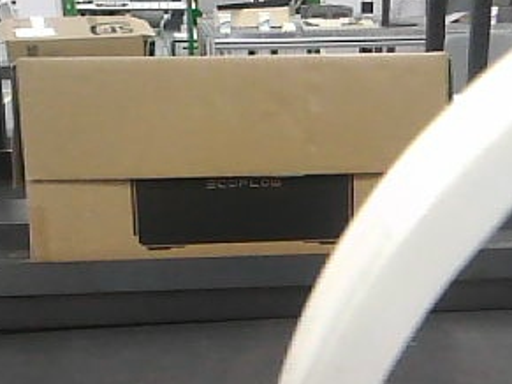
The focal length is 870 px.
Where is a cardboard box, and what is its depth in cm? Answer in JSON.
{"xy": [259, 152], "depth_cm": 95.0}
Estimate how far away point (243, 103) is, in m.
0.936
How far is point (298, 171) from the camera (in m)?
0.958
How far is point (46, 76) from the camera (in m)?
0.914
